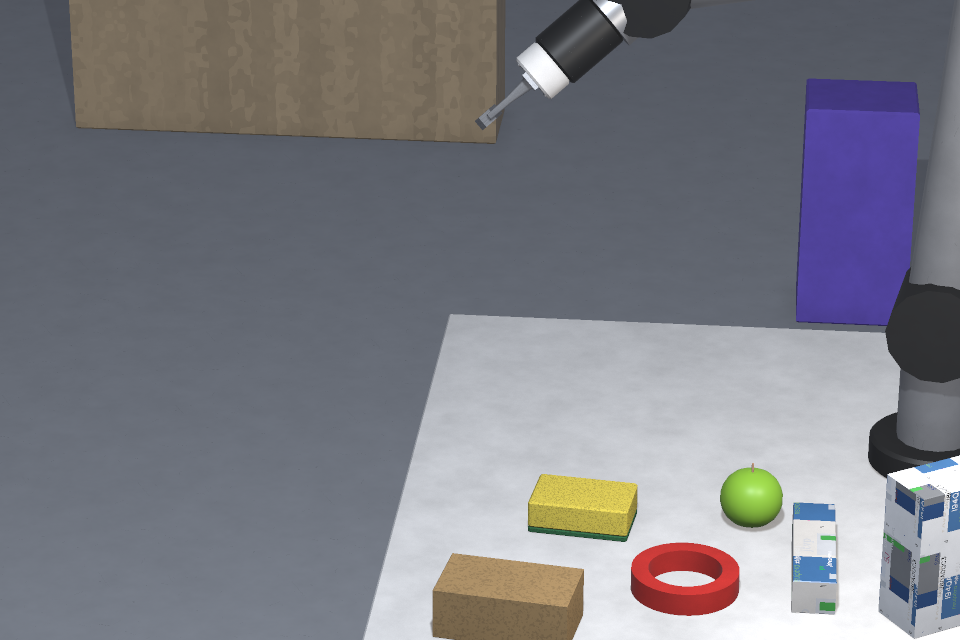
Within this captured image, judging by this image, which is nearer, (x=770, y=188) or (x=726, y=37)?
(x=770, y=188)

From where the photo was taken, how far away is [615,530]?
312.9 centimetres

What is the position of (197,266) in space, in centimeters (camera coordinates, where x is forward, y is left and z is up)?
(560.8, 53.5, 10.1)

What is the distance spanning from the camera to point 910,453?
3.249 meters

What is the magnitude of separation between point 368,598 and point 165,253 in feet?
4.605

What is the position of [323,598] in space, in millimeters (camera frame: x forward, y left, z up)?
(4446, 235, -418)

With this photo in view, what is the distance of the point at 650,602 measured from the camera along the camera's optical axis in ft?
9.848

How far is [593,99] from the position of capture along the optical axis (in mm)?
6465

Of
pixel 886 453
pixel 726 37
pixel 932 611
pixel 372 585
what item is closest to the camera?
pixel 932 611

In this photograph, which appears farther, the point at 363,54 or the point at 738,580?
the point at 363,54

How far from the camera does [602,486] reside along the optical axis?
3.171 m

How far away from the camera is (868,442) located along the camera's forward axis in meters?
3.352

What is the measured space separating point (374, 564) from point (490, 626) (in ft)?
5.332

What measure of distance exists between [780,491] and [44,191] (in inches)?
121.46

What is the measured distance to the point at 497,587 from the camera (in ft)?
9.622

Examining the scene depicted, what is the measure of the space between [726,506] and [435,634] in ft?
1.252

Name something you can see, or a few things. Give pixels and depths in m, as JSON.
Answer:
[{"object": "box", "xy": [813, 558], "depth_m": 3.025}, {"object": "sponge", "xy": [582, 507], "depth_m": 3.128}]

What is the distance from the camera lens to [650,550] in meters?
3.067
